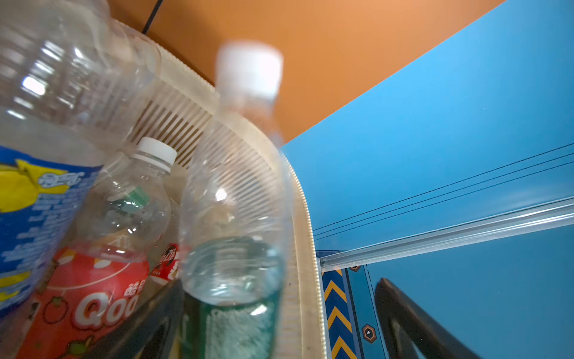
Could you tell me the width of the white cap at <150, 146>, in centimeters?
About 1.9 centimeters across.
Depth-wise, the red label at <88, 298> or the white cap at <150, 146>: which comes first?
The red label, I think.
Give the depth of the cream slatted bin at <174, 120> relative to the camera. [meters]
Estimated at 0.184 meters.
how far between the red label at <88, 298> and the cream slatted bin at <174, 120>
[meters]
0.135 meters or so.
